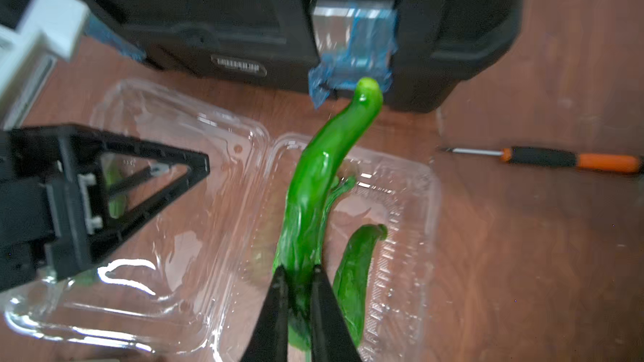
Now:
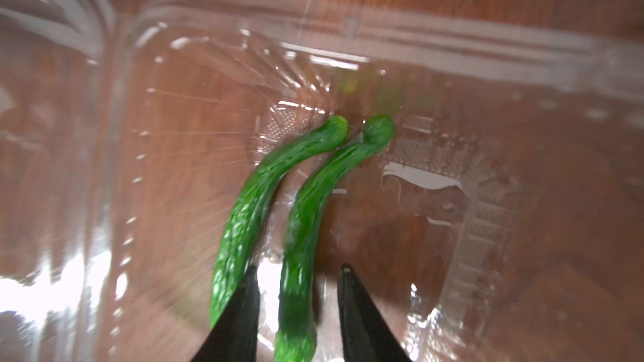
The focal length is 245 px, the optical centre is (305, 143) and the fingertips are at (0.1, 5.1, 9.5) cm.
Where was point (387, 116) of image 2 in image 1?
[353, 176]
